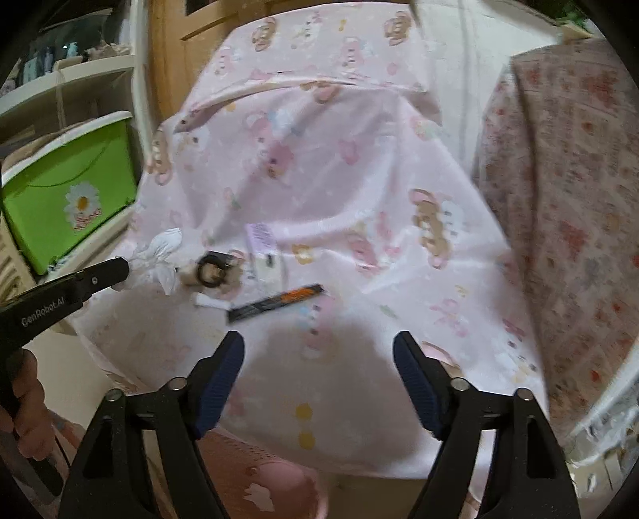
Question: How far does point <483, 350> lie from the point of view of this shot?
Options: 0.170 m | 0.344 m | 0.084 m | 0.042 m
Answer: 0.170 m

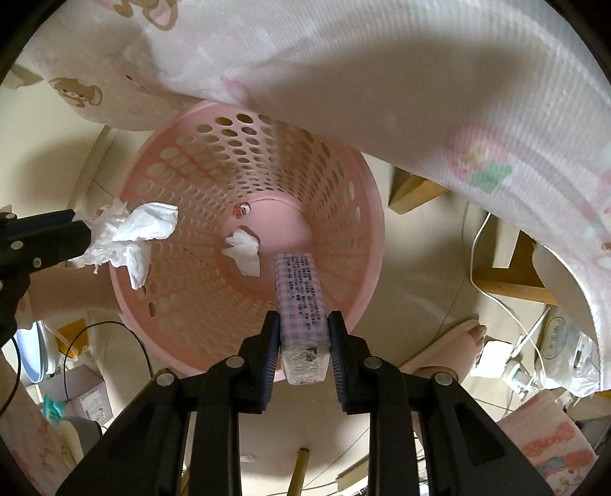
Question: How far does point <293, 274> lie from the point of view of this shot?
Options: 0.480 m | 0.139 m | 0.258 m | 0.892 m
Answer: 0.139 m

